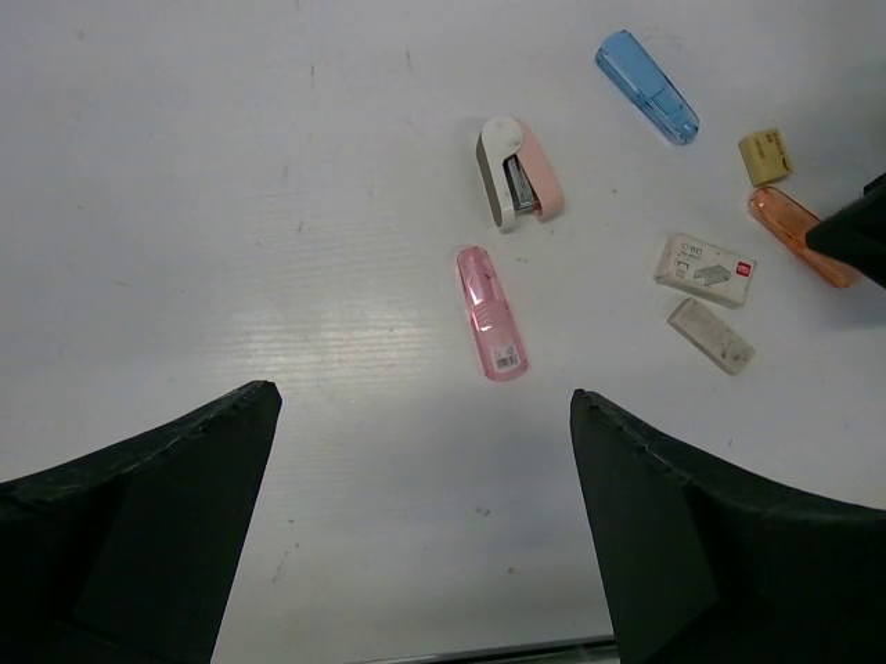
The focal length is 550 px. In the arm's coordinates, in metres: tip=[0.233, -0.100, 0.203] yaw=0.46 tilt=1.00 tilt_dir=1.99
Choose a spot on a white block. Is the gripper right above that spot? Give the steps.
White block: pixel (694, 318)
Going straight down, the gripper lands at: (415, 399)
Gap right in the image ≈ 0.174 m
Gap up in the image ≈ 0.052 m
Image right, in the arm's axes = (cos(yaw), sin(yaw)) = (cos(0.46), sin(0.46)) = (0.896, 0.444)
Image up, in the arm's axes = (-sin(yaw), cos(yaw)) = (-0.444, 0.896)
Move = gap right × image right + gap up × image up = 0.174 × (0.896, 0.444) + 0.052 × (-0.444, 0.896) = (0.133, 0.124) m
New position = tip + move = (0.233, -0.100) + (0.133, 0.124) = (0.366, 0.024) m
Distance to move = √(0.133² + 0.124²) = 0.182 m
Lined up (within 0.02 m)? 0.182 ≥ 0.02, so no
